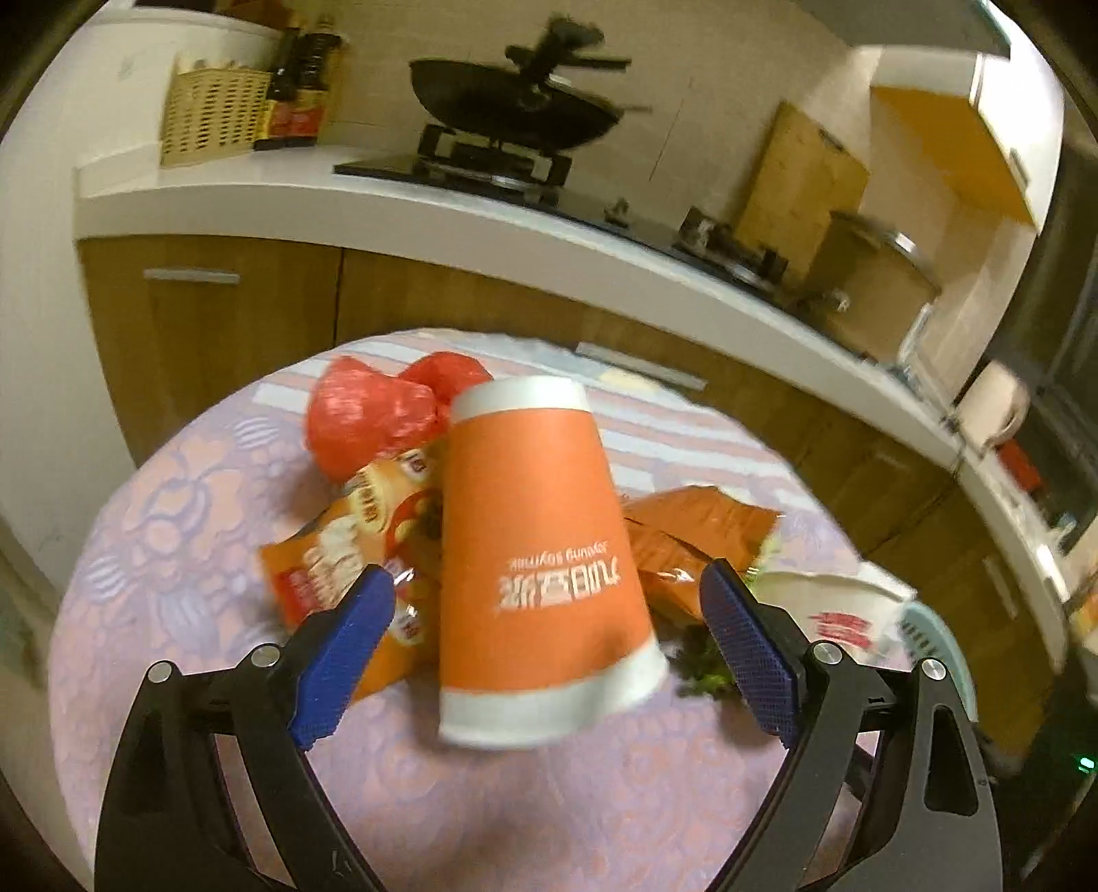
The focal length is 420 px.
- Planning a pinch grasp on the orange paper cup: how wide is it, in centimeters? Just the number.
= 6.6
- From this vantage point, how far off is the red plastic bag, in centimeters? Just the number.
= 15.9
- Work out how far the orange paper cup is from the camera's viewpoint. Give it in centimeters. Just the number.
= 12.3
